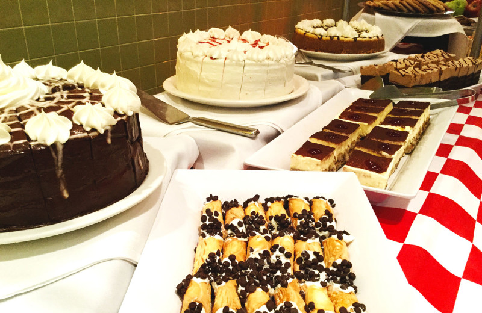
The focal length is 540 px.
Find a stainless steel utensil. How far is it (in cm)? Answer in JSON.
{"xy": [182, 117], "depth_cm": 106.5}
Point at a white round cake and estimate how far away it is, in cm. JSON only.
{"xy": [234, 65], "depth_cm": 108.3}
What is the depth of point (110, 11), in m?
1.391
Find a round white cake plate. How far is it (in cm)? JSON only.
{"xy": [239, 103], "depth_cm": 109.3}
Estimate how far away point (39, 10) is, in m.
1.223
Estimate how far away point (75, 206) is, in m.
0.735
